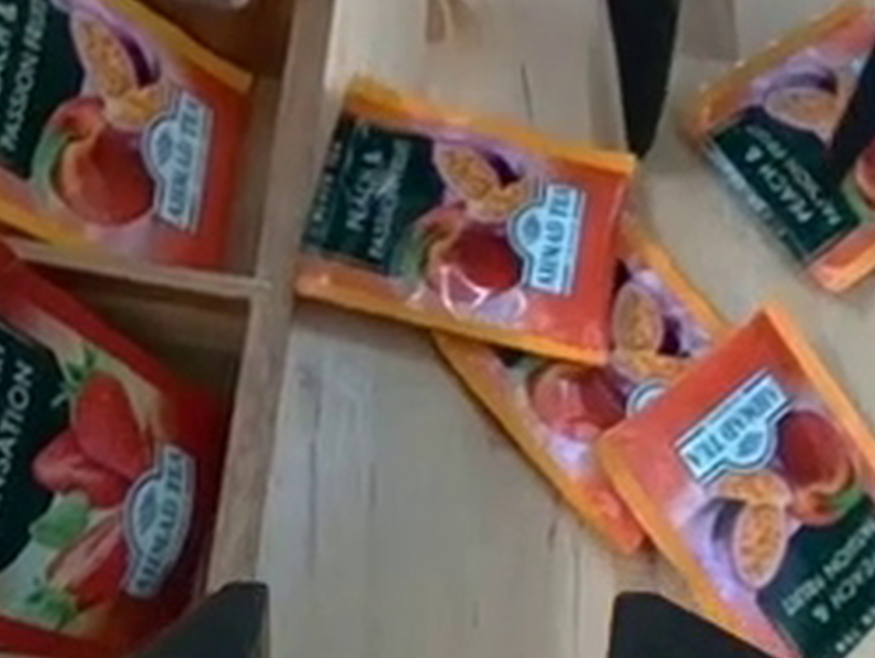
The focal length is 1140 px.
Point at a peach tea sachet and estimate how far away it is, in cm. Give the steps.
Position in the image: (761, 488)
Edges: (680, 378), (870, 625)
Size in the image = sqrt((870 - 680)**2 + (625 - 378)**2) = 312 px
Physical size ~ 7.4 cm
Distance from the camera = focal length * physical size / size in the image = 1140 * 7.4 / 312 = 27.0 cm
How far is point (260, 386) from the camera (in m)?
0.217
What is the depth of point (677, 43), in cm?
31.1
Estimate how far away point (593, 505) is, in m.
0.264
